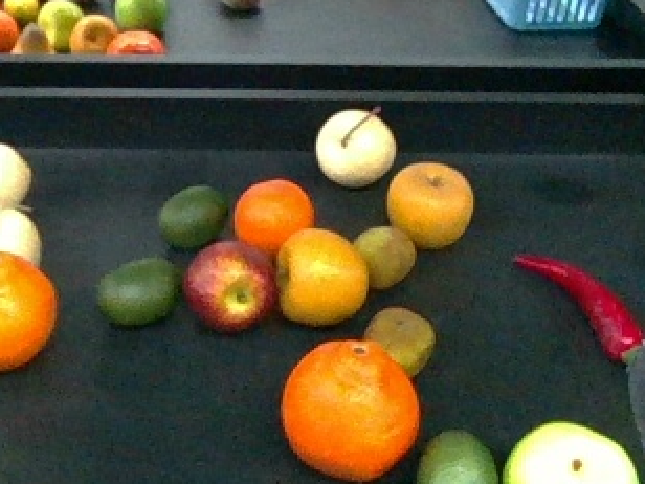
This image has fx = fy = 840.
The picture puts point (139, 49) at a depth of 108.0 centimetres.
Measured from the camera, the farther of point (618, 36) and point (310, 168) is point (618, 36).
Point (509, 438) appears at a camera distance of 65.8 centimetres.
